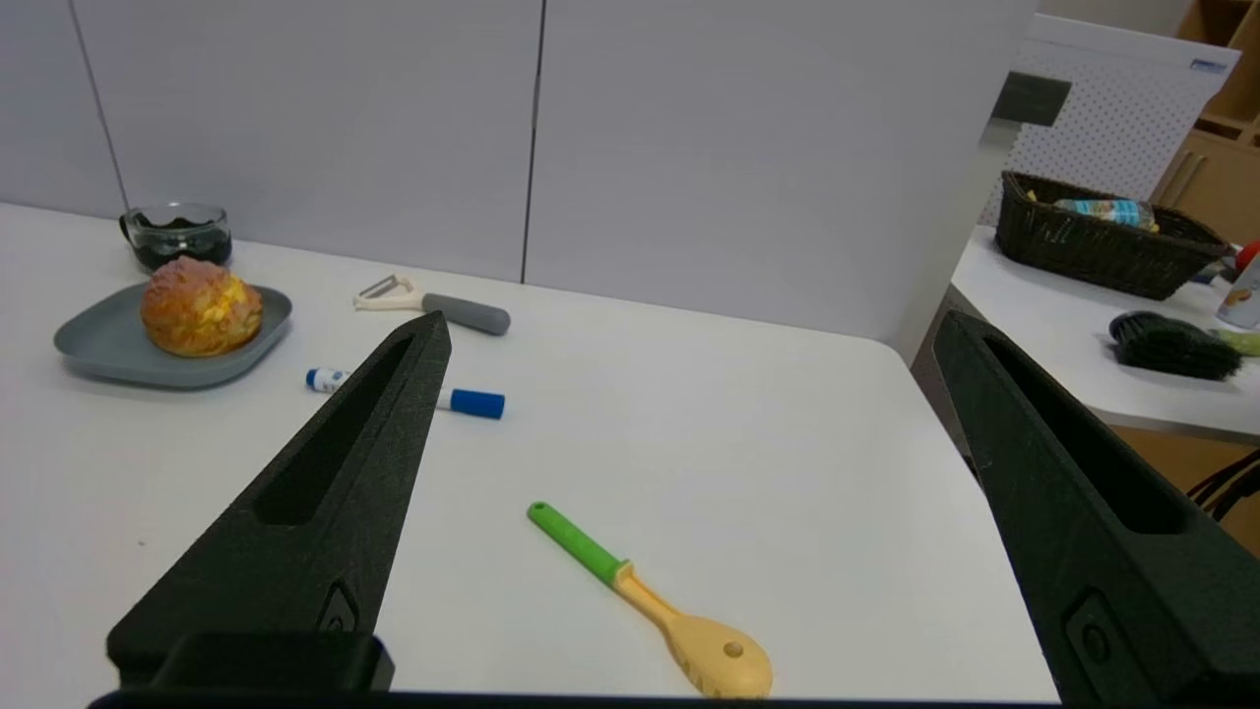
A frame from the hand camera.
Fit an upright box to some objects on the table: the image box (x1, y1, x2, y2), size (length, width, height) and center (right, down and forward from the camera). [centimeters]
green and yellow spoon: [528, 502, 773, 698], [15.2, 3.0, 2.3], [0.6, 13.7, 34.5] cm

